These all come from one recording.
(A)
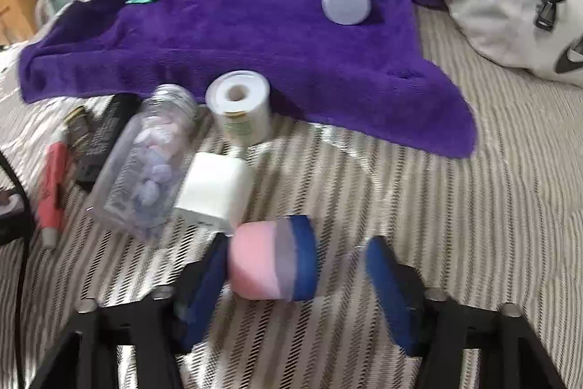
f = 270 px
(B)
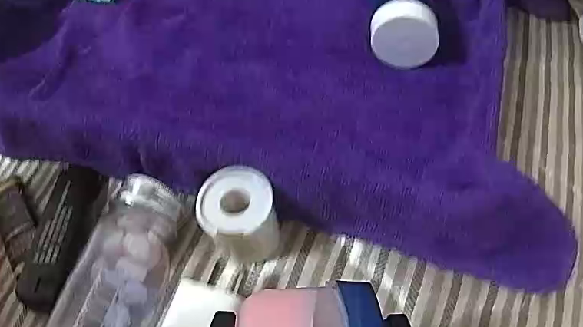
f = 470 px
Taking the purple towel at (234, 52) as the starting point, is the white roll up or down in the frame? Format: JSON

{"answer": "down"}

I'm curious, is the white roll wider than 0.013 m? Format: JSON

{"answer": true}

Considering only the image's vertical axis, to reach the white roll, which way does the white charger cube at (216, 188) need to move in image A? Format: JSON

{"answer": "up"}

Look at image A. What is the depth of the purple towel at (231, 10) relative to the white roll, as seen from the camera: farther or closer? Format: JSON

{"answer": "farther"}

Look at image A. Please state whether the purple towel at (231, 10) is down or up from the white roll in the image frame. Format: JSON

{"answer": "up"}

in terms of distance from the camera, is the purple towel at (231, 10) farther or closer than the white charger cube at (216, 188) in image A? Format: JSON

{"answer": "farther"}

